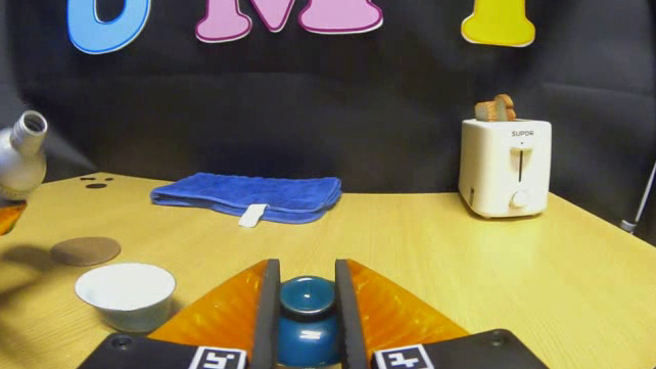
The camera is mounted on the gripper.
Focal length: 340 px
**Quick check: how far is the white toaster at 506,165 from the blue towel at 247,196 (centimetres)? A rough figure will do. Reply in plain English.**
The white toaster at 506,165 and the blue towel at 247,196 are 45 centimeters apart.

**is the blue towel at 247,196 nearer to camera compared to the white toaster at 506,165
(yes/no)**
No

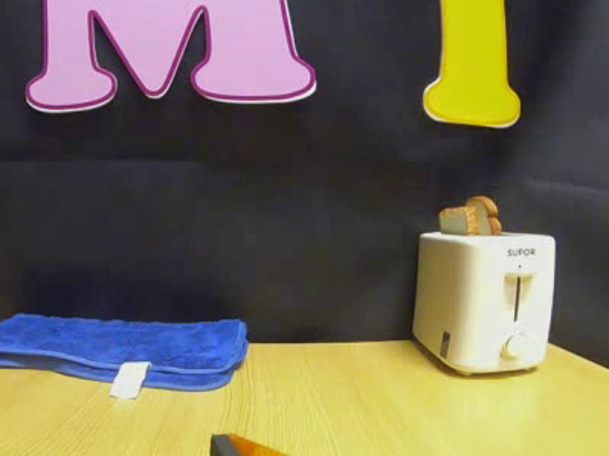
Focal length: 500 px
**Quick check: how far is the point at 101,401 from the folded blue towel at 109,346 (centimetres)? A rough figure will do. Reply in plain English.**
The point at 101,401 and the folded blue towel at 109,346 are 14 centimeters apart.

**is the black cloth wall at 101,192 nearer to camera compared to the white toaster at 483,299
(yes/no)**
No

